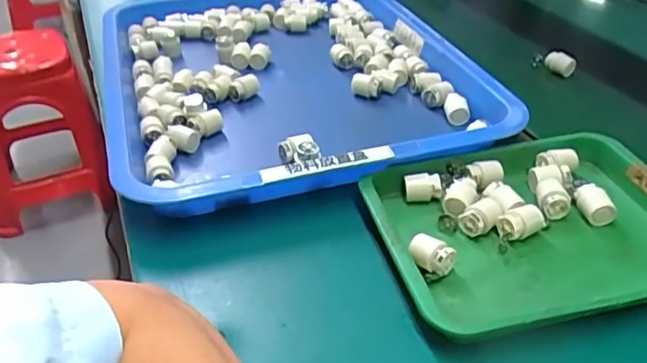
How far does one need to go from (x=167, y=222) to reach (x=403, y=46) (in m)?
0.340

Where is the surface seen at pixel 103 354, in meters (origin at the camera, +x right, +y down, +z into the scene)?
(-0.090, 0.071, 0.235)

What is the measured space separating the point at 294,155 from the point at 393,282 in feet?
0.461

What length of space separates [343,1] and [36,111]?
126.5 centimetres

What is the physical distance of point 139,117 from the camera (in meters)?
0.532

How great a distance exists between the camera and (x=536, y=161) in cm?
46.5

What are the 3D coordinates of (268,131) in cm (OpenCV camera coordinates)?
(-5.5, -5.0, 58.0)

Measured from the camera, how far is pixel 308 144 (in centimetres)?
45.7

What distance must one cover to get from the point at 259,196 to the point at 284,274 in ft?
0.228

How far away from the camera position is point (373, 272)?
38.5 centimetres

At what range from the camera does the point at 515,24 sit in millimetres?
1170

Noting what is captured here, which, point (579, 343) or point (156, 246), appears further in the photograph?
point (156, 246)

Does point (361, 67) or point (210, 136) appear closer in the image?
point (210, 136)

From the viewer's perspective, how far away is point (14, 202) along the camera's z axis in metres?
1.549

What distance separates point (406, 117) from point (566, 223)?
200 millimetres

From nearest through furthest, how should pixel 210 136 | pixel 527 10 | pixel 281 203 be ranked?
pixel 281 203, pixel 210 136, pixel 527 10

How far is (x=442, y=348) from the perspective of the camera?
1.129 ft

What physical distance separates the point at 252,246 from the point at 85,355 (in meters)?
0.190

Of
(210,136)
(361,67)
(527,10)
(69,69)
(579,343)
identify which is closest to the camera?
(579,343)

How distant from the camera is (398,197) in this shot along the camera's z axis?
0.451 meters

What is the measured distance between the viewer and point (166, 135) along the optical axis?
1.615 ft

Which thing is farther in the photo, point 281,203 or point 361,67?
point 361,67

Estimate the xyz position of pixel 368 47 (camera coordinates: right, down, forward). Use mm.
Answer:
(49, -146, 628)
